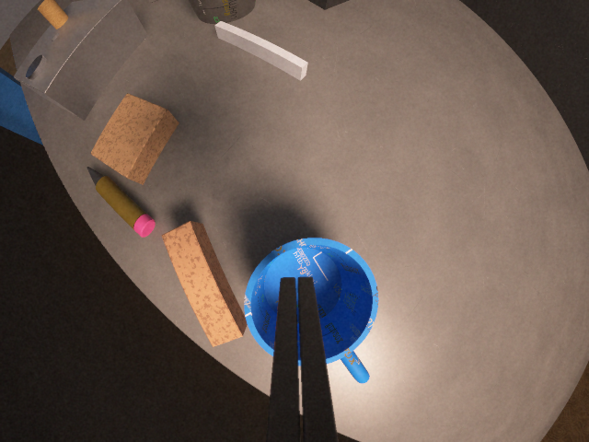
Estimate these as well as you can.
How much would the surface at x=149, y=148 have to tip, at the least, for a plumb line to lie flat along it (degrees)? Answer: around 1°
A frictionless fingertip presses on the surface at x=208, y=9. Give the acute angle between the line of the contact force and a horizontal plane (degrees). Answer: around 7°
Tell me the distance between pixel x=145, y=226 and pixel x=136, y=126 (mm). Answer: around 81 mm
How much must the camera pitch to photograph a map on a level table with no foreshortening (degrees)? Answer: around 6°
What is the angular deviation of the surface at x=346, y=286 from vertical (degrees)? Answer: around 7°
